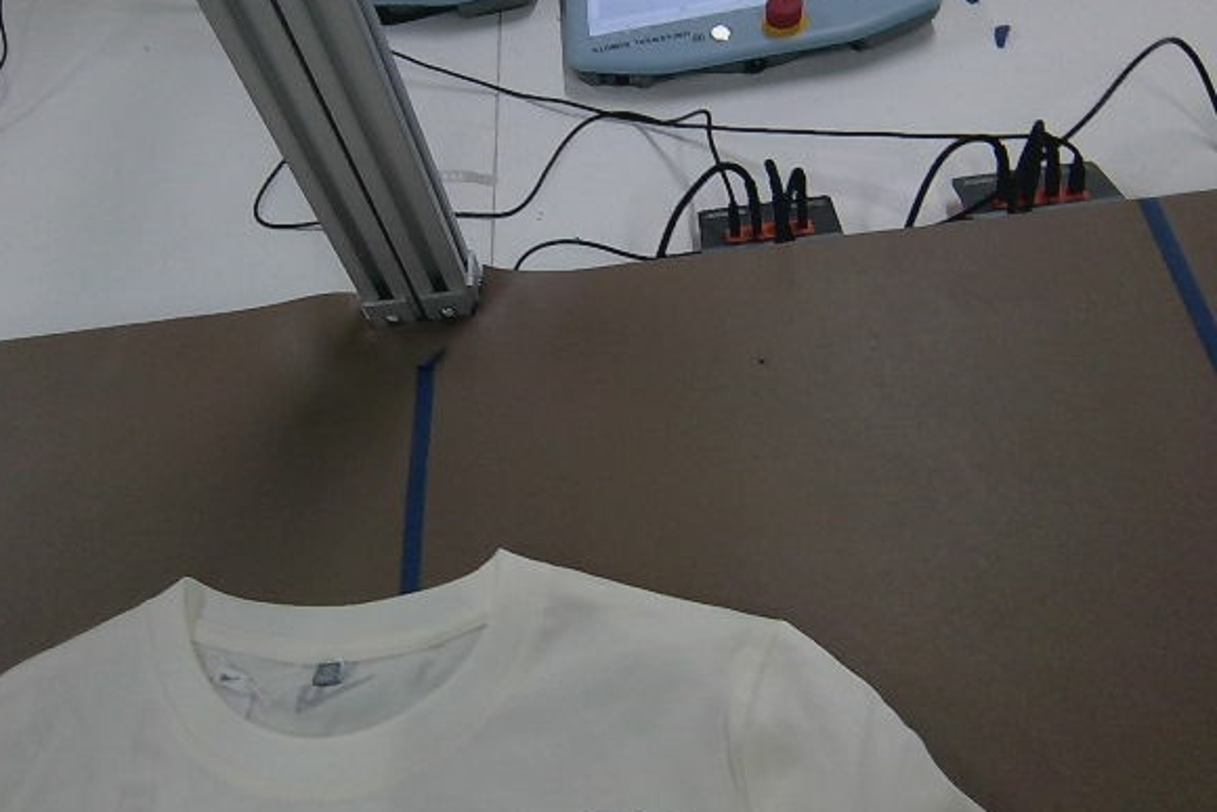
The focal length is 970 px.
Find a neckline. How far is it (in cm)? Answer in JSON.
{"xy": [267, 762], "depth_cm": 43.8}
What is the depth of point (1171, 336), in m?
0.476
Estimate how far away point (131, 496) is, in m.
0.537
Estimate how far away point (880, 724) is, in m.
0.399
